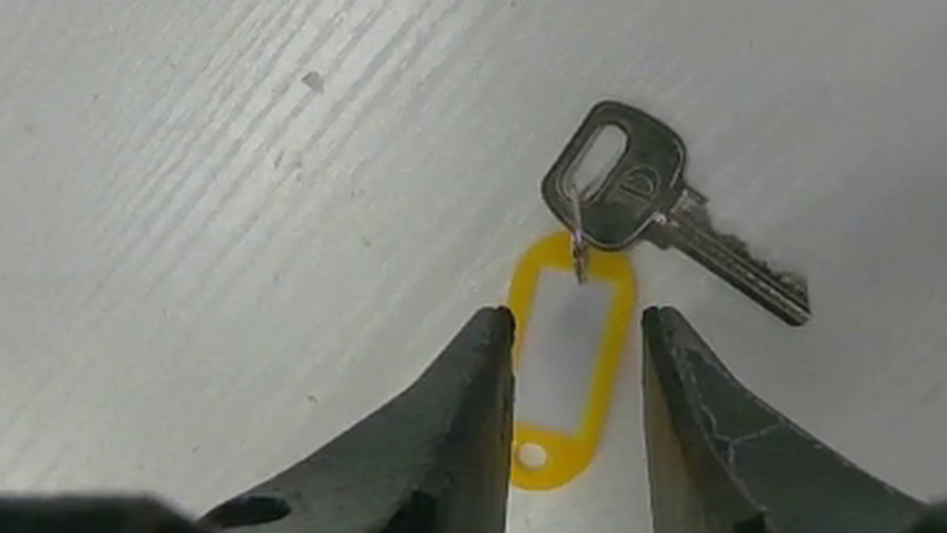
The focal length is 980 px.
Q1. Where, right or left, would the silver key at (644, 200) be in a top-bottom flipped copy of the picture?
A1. Right.

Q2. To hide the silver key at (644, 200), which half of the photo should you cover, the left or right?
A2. Right.

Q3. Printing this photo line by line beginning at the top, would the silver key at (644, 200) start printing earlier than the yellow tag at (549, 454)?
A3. Yes.

